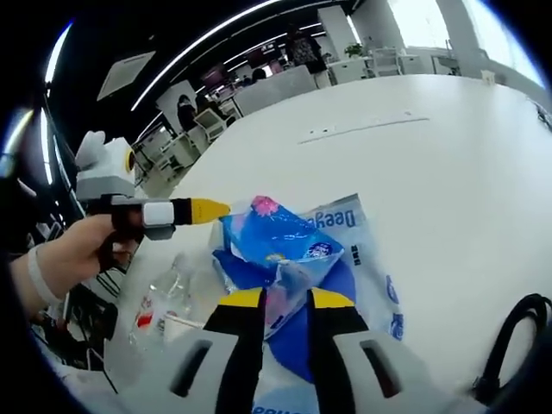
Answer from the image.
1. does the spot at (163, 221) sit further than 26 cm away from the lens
No
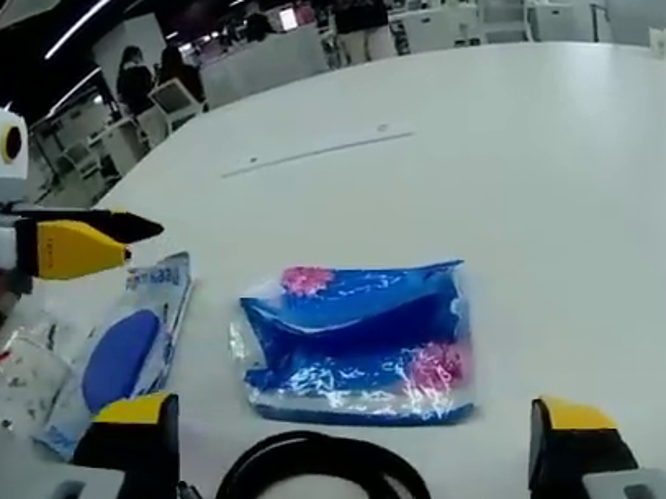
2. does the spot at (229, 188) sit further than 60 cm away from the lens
No
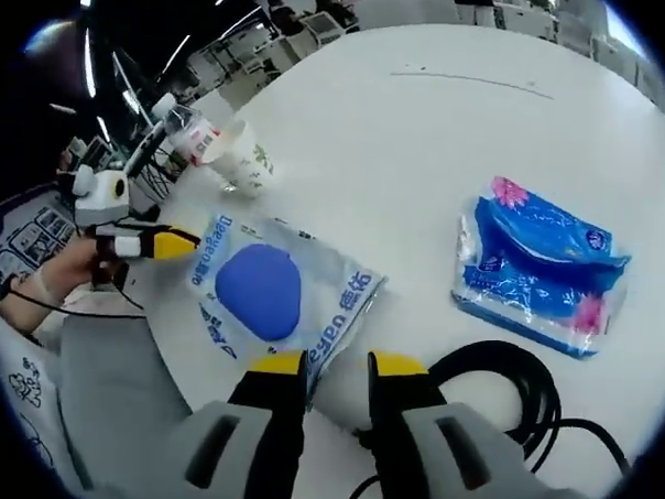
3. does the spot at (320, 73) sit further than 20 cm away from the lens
Yes
